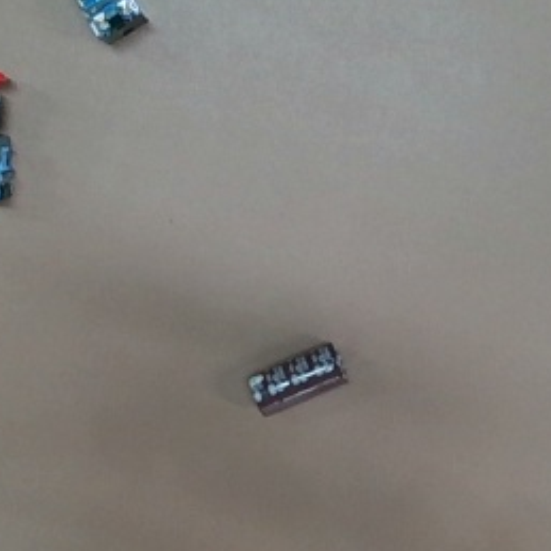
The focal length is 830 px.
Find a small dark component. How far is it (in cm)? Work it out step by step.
Pixel: (309, 373)
Edge pixels: (254, 397), (340, 360)
Apparent span = √((340 − 254)² + (397 − 360)²) = 94 px
Physical span ≈ 6.1 cm
Distance from the camera = focal length × physical span ÷ apparent span = 830 × 6.1 ÷ 94 = 53.9 cm
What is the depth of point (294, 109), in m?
0.519
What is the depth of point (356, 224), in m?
0.537
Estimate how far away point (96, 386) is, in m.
0.574
